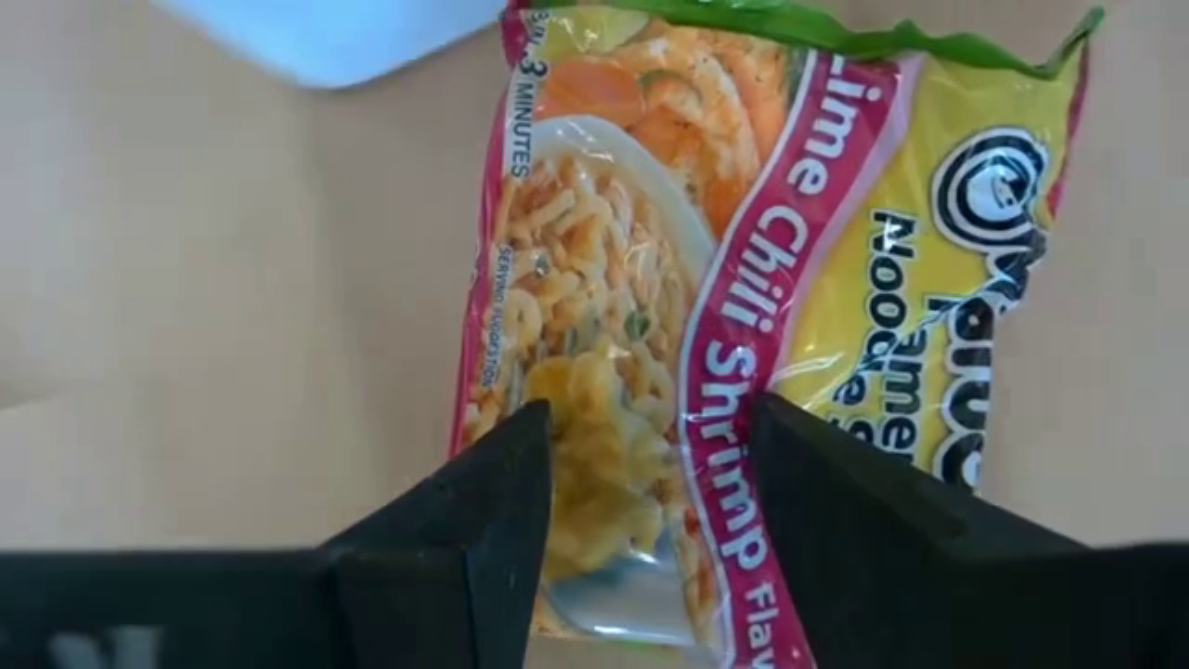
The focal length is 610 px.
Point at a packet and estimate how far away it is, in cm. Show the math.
Position in the image: (773, 177)
Endpoints: (472, 282), (991, 349)
Size in pixels = √((991 − 472)² + (349 − 282)²) = 523 px
Real size ≈ 9.0 cm
Distance from the camera = focal length × real size / size in pixels = 610 × 9.0 / 523 = 10.5 cm
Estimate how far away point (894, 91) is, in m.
0.100
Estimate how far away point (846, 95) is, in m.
0.100
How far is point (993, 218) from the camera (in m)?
0.100
